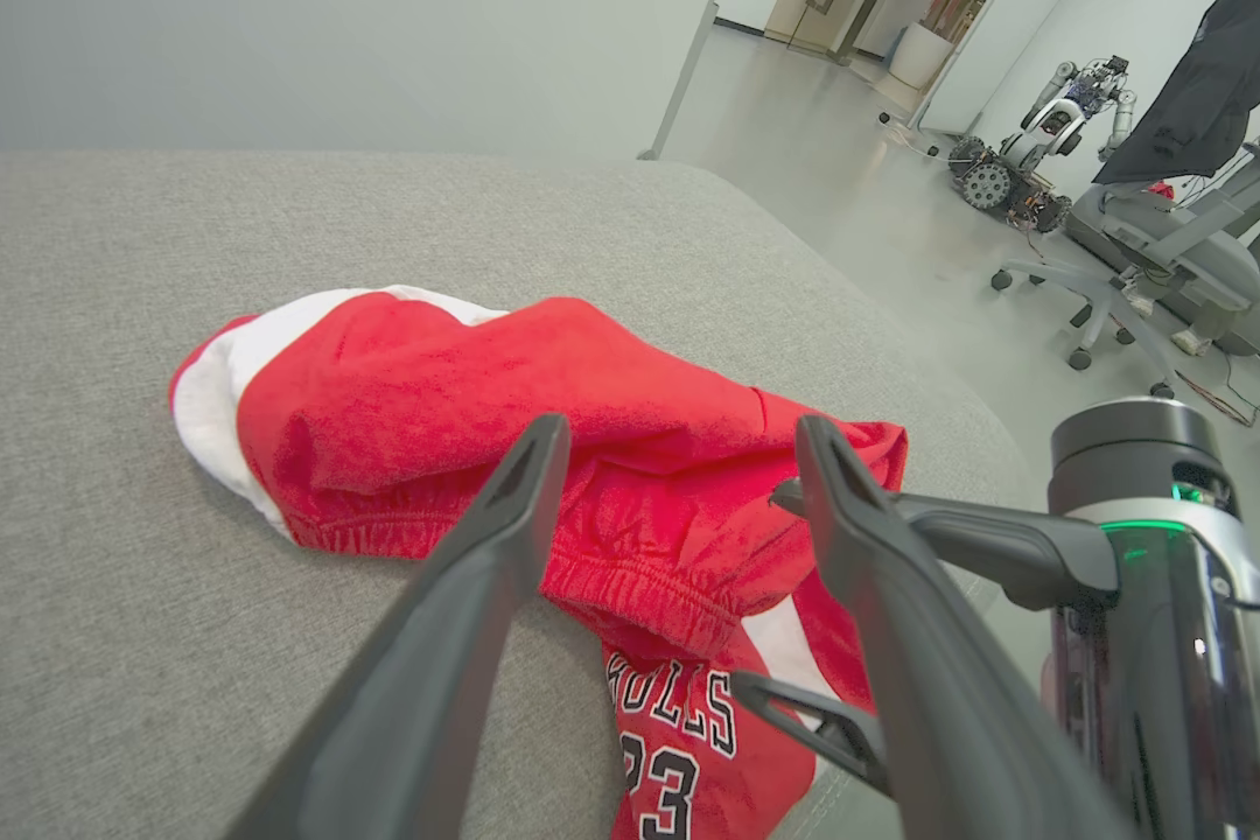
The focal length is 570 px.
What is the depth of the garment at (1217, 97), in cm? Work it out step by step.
Actual span: about 18.8 cm
Opposite edges: (1175, 68), (1247, 117)
Span in pixels = sqrt((1247 - 1175)^2 + (117 - 68)^2) = 87 px
Distance = focal length * actual span / span in pixels = 570 * 18.8 / 87 = 123.2 cm
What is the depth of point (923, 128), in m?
2.77
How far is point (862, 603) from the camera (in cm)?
7.4
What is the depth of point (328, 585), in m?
0.18
